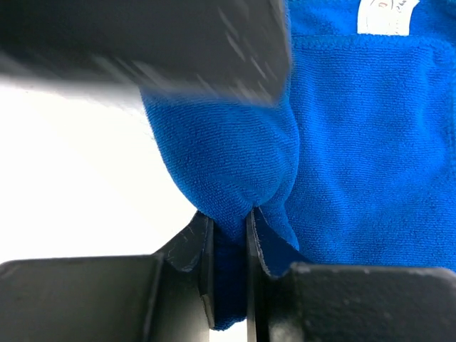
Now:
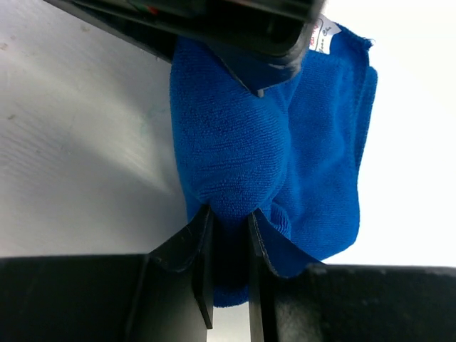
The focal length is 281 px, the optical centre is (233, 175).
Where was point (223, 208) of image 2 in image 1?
moved
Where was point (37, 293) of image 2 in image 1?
on the gripper
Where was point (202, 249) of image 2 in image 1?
on the gripper
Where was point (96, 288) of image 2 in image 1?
on the gripper
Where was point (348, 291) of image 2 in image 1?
on the gripper
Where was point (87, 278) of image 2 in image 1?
on the gripper
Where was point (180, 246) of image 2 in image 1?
on the gripper
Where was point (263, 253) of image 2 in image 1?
on the gripper
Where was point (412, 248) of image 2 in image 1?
out of view
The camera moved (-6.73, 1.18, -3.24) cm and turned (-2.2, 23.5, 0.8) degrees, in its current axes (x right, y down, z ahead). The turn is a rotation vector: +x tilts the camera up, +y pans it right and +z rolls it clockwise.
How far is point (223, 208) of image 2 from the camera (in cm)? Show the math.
In image 1: it moved, so can't triangulate
Depth by eye ~ 12.3 cm
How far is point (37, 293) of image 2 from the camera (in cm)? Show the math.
In image 1: it moves with the camera, so can't triangulate
Depth by eye ~ 3.1 cm
